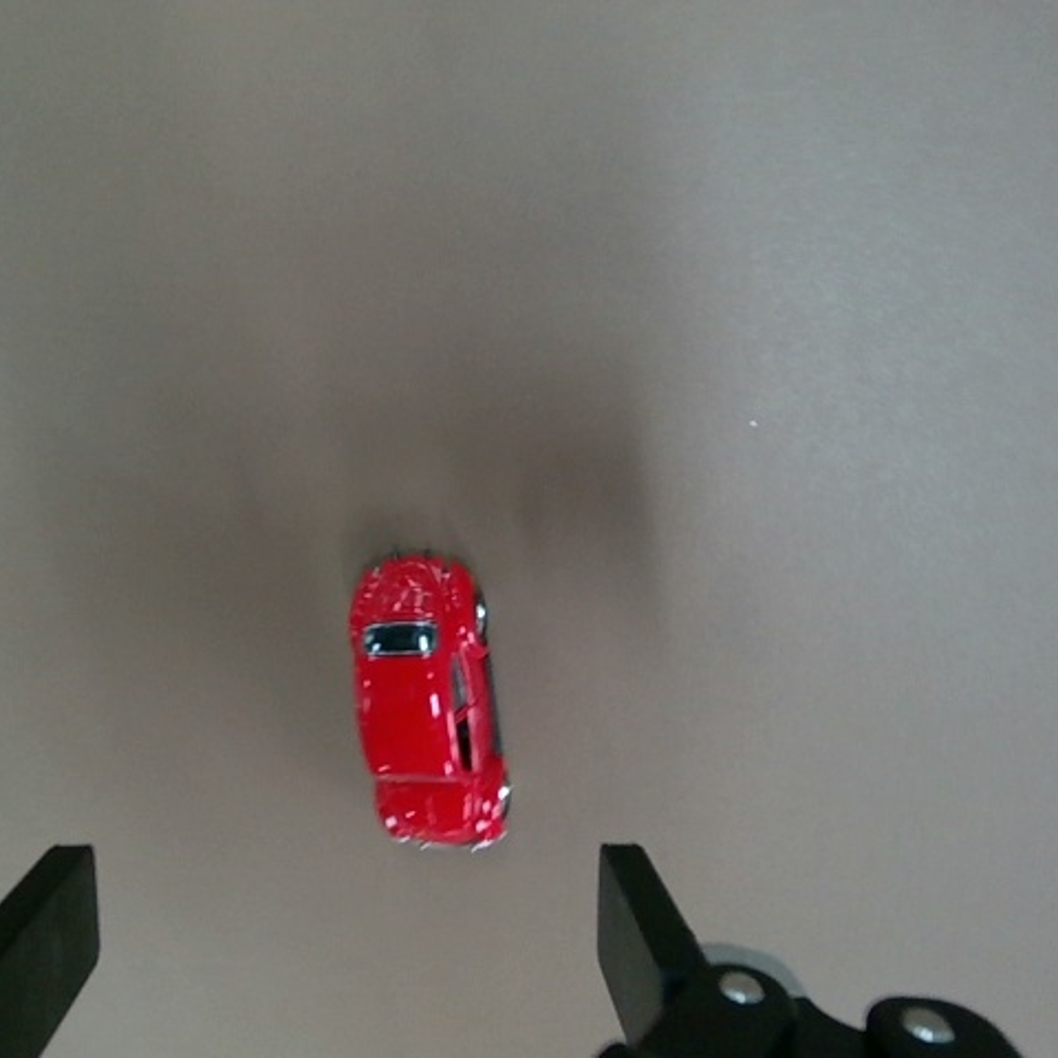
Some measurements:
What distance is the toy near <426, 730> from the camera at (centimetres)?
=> Maybe 22.8 cm.
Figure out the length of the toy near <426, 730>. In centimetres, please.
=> 8.5 cm end to end.
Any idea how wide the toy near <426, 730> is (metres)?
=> About 0.037 m, judging by the image.
